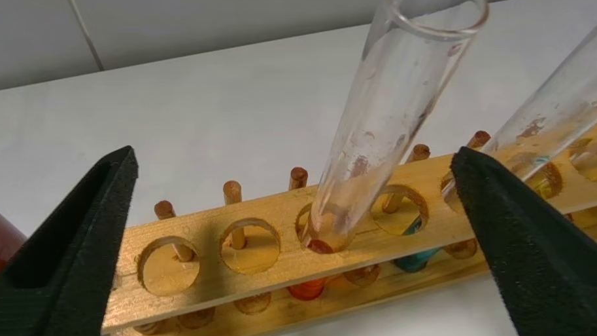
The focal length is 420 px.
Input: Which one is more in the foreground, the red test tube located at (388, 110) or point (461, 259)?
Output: the red test tube located at (388, 110)
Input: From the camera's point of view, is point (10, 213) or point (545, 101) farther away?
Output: point (10, 213)
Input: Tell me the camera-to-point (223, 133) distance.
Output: 11.5 inches
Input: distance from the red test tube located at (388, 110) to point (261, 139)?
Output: 7.9 inches
